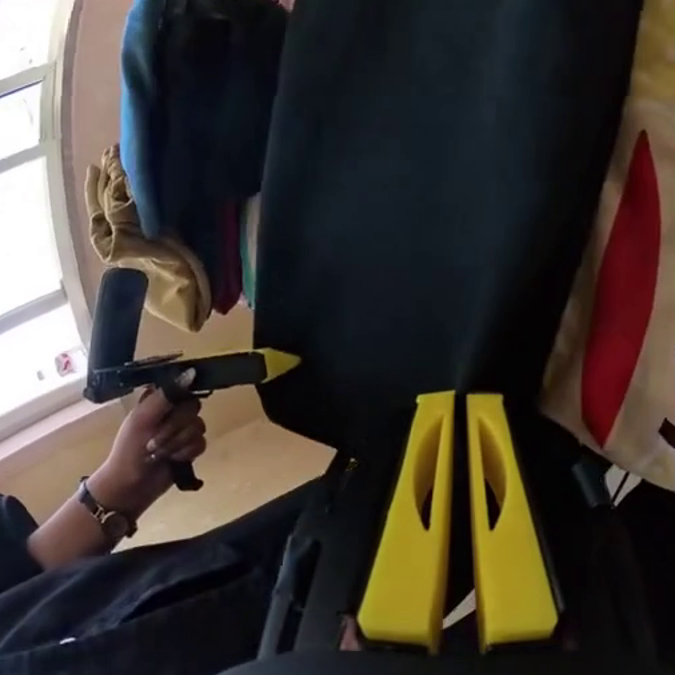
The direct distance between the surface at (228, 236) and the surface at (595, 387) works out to 47.5 cm.
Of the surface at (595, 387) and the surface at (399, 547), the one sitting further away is the surface at (595, 387).
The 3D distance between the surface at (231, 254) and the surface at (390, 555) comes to 51.6 cm.
